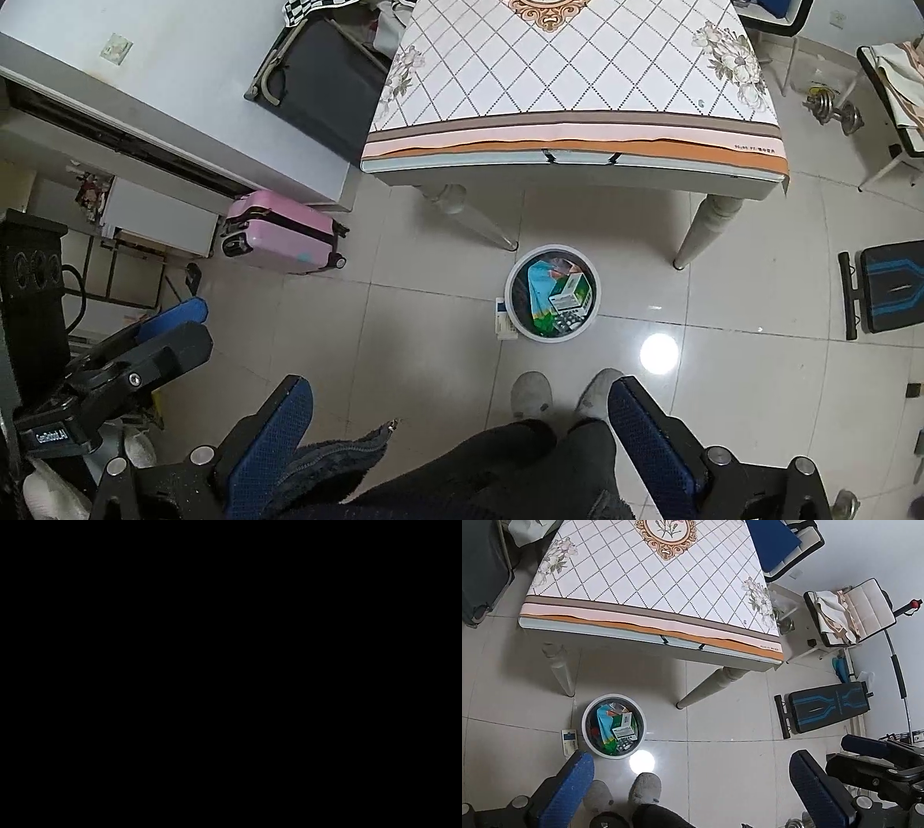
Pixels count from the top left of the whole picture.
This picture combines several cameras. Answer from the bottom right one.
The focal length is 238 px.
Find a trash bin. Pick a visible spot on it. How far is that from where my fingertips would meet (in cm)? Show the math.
Where the fingertips would meet: pixel (690, 744), depth ≈ 13.1 cm
Trash bin: pixel (614, 726), depth ≈ 86.3 cm
Ahead = object depth - fingertip depth = 86.3 - 13.1 = 73.2 cm
Right of the fingertips ≈ -29.0 cm
Down from the fingertips ≈ 13.4 cm
Distance = sqrt(ahead^2 + right^2 + down^2) = sqrt(73.2^2 + (-29.0)^2 + 13.4^2) = 79.9 cm
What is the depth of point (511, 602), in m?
1.062
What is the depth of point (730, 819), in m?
1.143
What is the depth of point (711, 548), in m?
0.695
